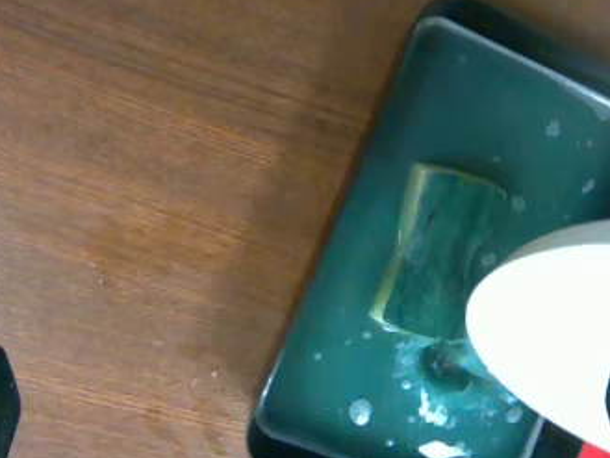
For the fingers to line up with the dark tray at column 466, row 164, the hand should shift 3.5 in to the right.
The green sponge at column 436, row 247 lies to the gripper's right.
The fingertips would come level with the dark tray at column 466, row 164 after a forward move of 9.9 in.
Seen from the camera, the green sponge at column 436, row 247 lies at a depth of 13.7 in.
